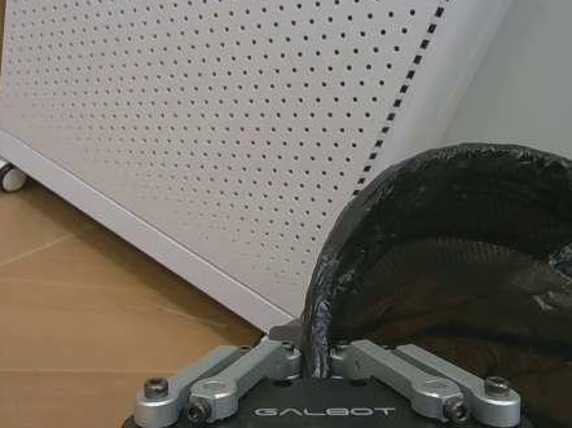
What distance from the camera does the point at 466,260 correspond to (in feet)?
0.912

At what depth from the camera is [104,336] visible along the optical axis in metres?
0.603

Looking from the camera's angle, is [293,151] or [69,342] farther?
[69,342]

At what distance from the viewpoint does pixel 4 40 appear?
677 mm

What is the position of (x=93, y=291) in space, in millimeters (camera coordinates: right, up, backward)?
(-250, -101, -659)

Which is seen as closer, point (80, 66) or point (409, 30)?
point (409, 30)

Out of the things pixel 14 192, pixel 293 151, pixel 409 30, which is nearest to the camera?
pixel 409 30

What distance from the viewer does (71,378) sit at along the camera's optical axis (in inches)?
21.24

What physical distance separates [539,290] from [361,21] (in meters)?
0.292

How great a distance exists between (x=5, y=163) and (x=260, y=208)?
1.399 ft

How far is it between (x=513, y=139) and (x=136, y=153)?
25.03 inches

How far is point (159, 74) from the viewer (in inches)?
22.71

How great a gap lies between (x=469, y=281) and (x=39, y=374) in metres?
0.456

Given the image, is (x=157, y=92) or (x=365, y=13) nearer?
(x=365, y=13)

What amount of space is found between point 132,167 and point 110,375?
0.816 feet

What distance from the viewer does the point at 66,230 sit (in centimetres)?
74.4

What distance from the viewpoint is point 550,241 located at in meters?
0.271

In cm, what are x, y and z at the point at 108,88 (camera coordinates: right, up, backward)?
(-21.6, 15.2, -61.8)

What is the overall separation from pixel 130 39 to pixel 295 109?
0.221m

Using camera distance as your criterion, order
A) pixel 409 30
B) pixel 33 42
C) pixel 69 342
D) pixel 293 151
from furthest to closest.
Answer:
pixel 33 42 > pixel 69 342 > pixel 293 151 > pixel 409 30

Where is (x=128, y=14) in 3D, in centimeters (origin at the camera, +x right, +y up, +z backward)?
(-17.7, 22.4, -57.3)

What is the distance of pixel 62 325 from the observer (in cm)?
59.5

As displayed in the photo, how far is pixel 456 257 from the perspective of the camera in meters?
0.277
